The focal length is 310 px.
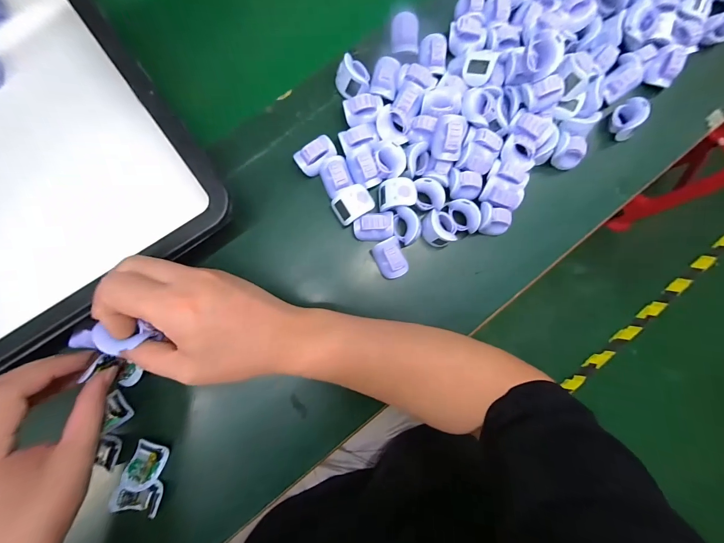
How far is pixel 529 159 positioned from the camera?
1.098 feet

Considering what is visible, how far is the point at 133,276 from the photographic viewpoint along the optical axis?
0.209 m

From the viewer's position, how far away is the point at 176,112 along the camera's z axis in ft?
0.872

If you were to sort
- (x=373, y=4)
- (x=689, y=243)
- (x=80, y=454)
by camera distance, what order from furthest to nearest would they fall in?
(x=689, y=243) > (x=373, y=4) > (x=80, y=454)

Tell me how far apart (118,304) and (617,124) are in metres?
0.513

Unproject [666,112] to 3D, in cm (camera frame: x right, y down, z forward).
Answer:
(69.4, -36.3, 71.7)

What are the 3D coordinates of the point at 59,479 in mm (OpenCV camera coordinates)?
(-210, 145, 218)

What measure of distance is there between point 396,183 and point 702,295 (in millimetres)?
2095

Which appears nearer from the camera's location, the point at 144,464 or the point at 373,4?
the point at 144,464

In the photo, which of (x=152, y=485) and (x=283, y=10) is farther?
(x=283, y=10)

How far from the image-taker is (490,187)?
1.085ft

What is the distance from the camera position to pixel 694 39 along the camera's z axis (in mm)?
357

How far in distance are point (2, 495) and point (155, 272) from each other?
15.8 centimetres

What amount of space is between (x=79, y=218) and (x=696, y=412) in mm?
2413

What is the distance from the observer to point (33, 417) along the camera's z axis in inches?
9.93

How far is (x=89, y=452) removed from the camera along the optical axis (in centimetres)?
24.1

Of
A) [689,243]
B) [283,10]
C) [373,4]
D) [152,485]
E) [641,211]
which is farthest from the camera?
[689,243]

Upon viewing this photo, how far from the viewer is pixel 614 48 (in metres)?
0.357

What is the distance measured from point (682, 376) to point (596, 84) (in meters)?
2.016

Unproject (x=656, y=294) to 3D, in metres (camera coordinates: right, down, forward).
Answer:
(1.092, 0.085, 1.165)

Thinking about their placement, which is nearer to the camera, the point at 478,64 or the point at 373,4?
the point at 478,64

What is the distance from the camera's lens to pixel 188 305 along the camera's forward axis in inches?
8.04

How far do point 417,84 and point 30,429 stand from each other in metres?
0.464
